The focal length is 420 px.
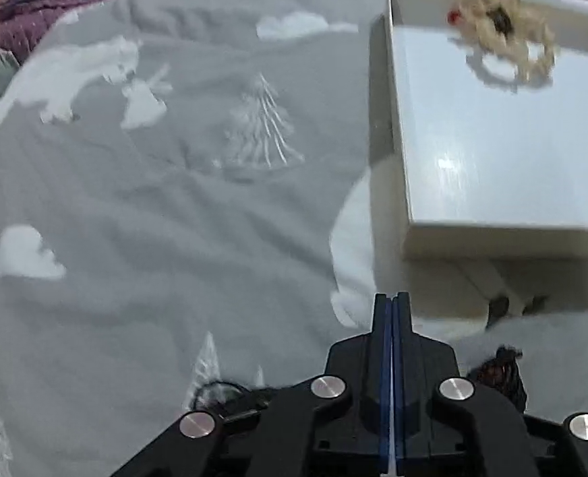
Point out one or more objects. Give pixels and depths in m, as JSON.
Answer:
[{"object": "grey bed cover", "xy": [154, 213], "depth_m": 0.225}]

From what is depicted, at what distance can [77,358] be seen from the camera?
185 millimetres

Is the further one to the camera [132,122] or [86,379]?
[132,122]

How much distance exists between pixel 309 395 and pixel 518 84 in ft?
0.931

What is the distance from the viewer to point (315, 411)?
73mm

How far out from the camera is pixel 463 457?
6.4 centimetres

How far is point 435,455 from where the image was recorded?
64 millimetres

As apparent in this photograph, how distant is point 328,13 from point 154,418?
318mm

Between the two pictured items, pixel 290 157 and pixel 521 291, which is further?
pixel 290 157

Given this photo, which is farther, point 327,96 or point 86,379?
point 327,96

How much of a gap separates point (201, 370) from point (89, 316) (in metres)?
0.069

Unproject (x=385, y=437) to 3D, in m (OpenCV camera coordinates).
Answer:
(0.015, 0.038, 0.070)

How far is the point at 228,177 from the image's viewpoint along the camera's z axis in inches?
9.21

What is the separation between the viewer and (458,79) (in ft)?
0.872

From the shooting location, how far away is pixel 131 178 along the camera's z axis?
0.240m

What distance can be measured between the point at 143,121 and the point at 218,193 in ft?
0.291

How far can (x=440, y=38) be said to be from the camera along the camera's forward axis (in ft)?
0.959

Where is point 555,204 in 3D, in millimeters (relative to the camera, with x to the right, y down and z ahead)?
(151, -18, 207)
